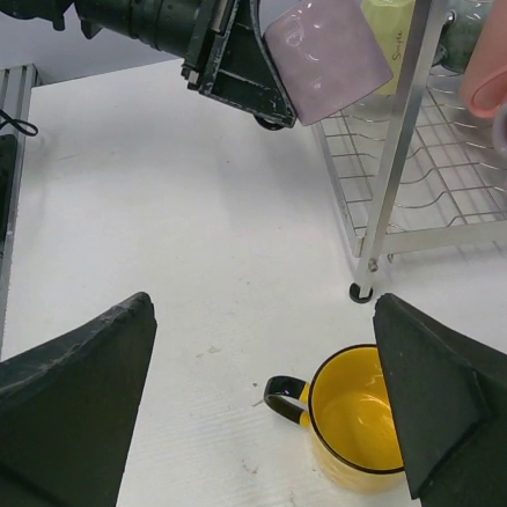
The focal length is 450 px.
For a loop over y counting up from 0 in top-left-origin pixel coordinates, which is reached first, the ribbed lilac-grey mug at (322, 44) or the yellow mug at (348, 417)? the ribbed lilac-grey mug
If this image loads line by line from the bottom up, which of the ribbed lilac-grey mug at (322, 44) or the yellow mug at (348, 417) appears on screen first? the yellow mug
Would the ribbed lilac-grey mug at (322, 44) survive a crop that discards everything to the right of the gripper? no
